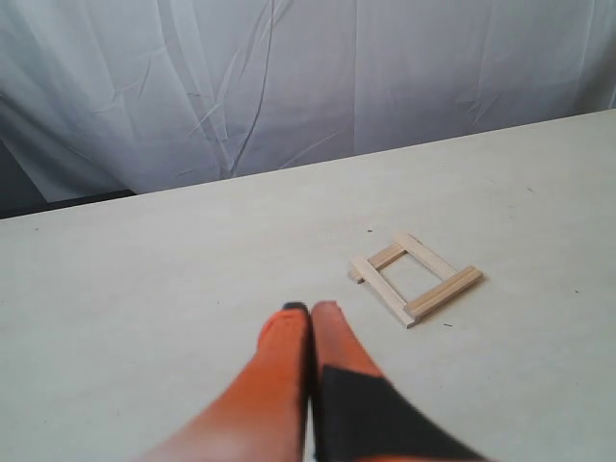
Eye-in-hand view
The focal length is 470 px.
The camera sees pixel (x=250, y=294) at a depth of 55.3 centimeters.
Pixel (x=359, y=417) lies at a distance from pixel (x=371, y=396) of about 0.7 centimeters.
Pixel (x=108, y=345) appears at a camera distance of 50.2 centimeters.
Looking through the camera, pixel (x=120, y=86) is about 76.5 centimeters away.
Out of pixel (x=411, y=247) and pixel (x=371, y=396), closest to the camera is pixel (x=371, y=396).
